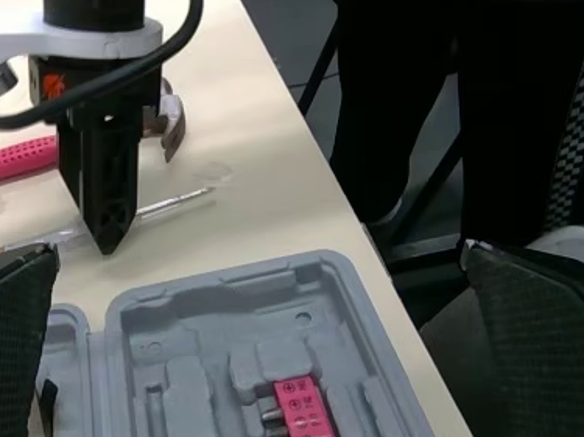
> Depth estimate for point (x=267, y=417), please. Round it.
24 centimetres
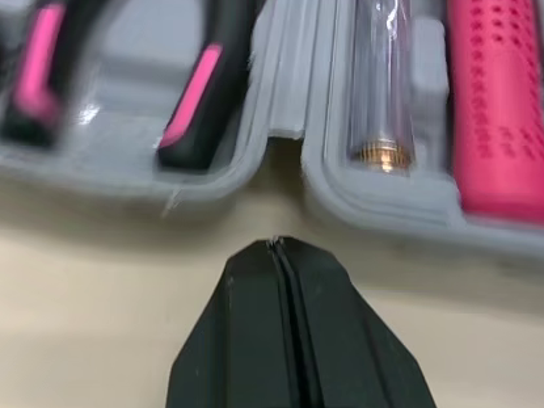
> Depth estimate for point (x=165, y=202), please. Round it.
10 centimetres
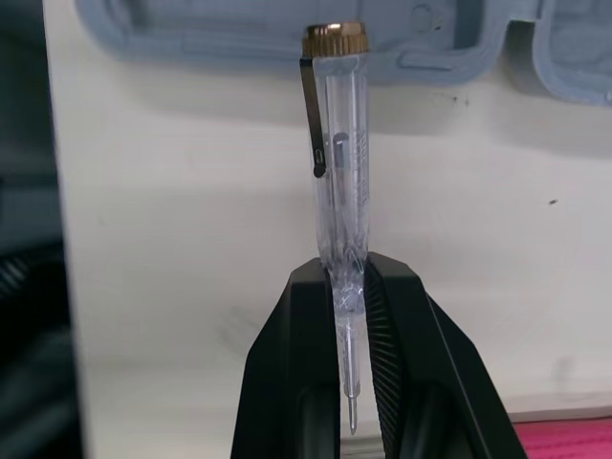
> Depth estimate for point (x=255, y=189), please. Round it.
13 centimetres
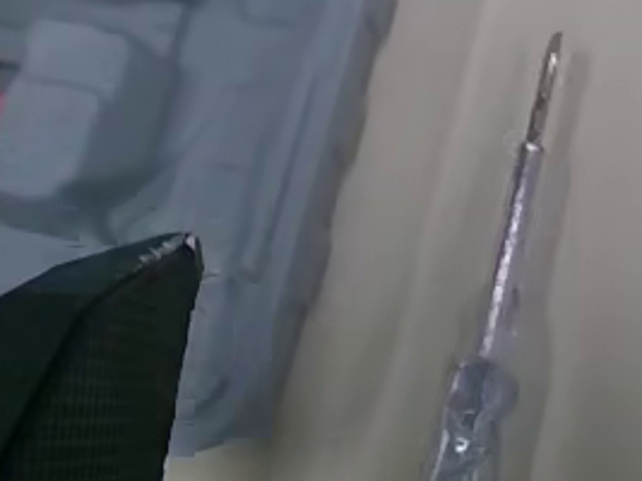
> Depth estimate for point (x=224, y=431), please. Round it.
15 centimetres
